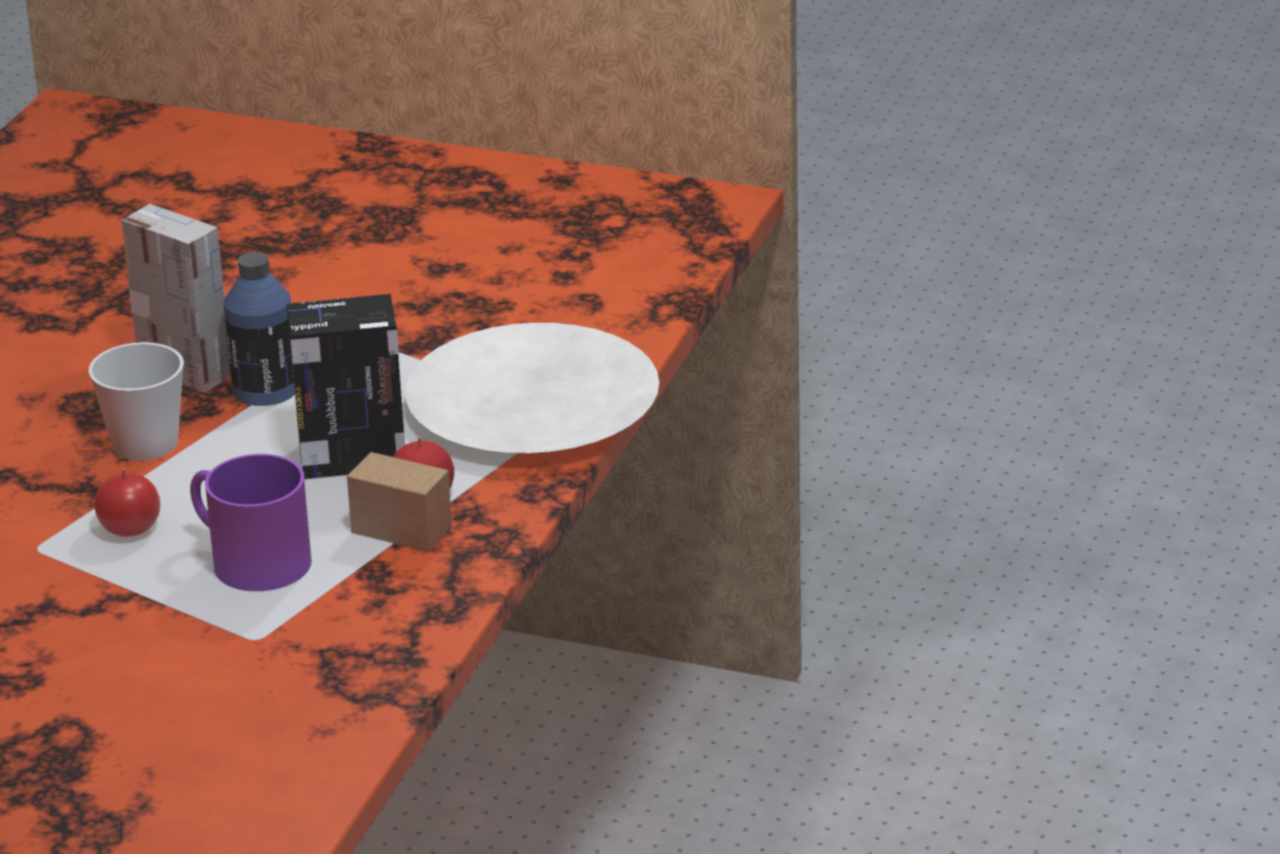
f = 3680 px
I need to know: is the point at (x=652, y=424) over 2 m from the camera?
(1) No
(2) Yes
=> 2
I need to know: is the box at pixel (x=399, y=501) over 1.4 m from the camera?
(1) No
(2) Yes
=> 2
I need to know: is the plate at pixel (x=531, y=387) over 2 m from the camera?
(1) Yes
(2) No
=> 1
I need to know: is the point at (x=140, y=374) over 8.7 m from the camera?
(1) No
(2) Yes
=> 1
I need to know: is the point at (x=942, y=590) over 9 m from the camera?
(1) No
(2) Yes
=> 1
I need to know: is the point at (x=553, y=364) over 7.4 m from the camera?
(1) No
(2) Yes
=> 1
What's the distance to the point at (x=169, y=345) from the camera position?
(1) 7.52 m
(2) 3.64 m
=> 2
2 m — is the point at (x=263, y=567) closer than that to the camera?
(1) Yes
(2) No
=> 2
